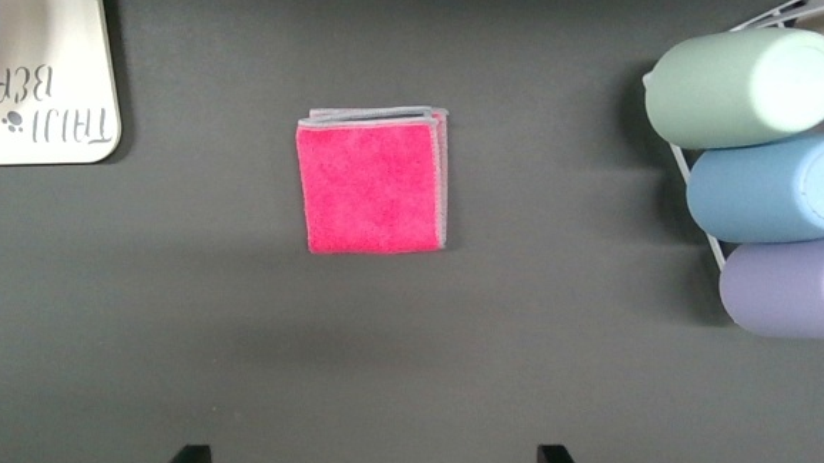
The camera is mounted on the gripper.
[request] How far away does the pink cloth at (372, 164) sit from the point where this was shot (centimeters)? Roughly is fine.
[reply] about 47 cm
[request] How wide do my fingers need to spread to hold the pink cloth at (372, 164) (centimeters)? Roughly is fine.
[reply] about 12 cm
